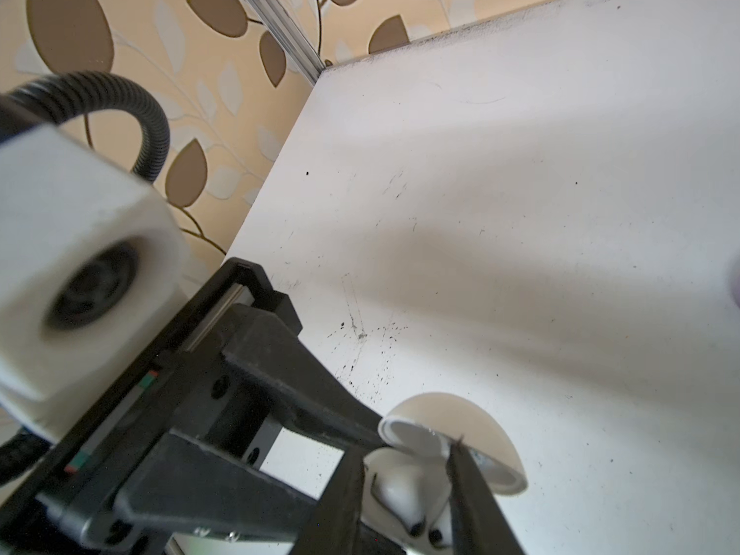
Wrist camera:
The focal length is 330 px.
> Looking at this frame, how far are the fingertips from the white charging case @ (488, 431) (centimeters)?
2.8 cm
